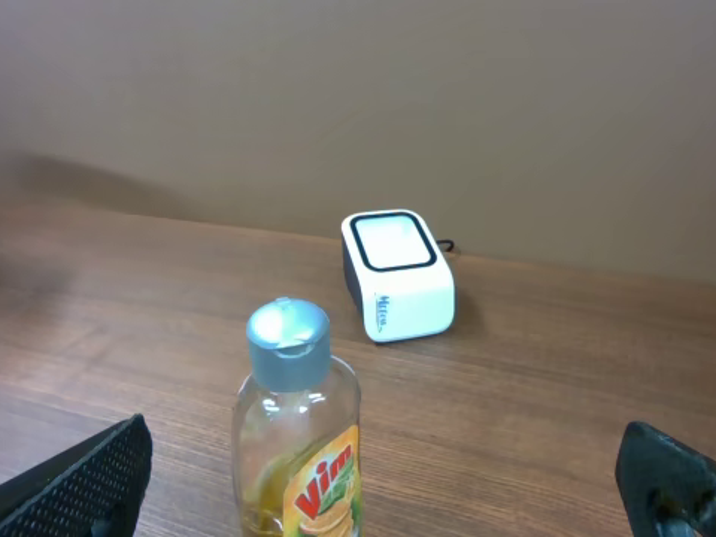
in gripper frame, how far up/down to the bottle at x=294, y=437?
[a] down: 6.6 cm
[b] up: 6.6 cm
a
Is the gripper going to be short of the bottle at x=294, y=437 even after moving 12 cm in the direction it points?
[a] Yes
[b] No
b
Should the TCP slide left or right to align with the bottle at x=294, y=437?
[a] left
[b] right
a
